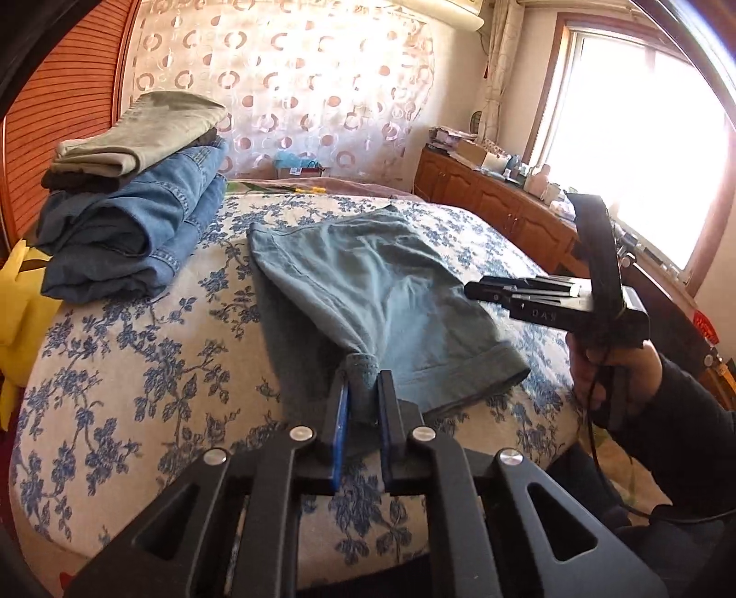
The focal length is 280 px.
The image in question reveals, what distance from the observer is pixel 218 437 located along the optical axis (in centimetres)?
13.6

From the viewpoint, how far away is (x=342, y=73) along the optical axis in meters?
1.504

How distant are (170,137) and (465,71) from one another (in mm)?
2586

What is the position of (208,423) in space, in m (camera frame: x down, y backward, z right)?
(0.071, -0.140, -0.094)

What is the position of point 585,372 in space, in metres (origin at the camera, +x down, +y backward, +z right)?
(0.061, -0.195, 0.199)

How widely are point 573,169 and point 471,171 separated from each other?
77.0 cm

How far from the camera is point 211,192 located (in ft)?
1.042

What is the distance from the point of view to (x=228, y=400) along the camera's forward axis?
0.156m

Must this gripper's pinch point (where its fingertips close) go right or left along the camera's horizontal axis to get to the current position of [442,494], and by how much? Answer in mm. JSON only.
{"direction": "right", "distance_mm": 18}

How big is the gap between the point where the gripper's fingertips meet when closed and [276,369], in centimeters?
8.0

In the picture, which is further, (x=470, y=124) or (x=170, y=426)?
(x=470, y=124)

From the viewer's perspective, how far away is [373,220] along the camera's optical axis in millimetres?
373

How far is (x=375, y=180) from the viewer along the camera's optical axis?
7.013 ft

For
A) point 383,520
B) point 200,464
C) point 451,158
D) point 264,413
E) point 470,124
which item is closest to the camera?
point 200,464

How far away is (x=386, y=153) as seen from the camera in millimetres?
2011

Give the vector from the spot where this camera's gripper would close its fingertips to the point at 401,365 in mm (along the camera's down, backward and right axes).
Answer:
(8, -68, 26)

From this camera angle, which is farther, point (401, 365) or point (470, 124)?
point (470, 124)

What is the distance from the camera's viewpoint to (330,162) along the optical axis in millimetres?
1952

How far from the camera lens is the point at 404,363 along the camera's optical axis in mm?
201

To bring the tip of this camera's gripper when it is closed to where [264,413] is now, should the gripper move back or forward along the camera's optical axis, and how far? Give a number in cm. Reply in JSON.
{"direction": "forward", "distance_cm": 2.6}

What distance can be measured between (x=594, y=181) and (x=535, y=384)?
6.345 feet

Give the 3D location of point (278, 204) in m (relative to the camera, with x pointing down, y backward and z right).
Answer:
(-0.158, -0.408, -0.136)

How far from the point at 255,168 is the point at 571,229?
2042mm

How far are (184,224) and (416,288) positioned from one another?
254mm

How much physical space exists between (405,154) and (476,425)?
91.89 inches

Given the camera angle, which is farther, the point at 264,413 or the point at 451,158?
the point at 451,158

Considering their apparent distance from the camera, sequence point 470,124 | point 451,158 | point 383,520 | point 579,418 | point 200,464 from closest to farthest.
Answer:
1. point 200,464
2. point 383,520
3. point 579,418
4. point 451,158
5. point 470,124
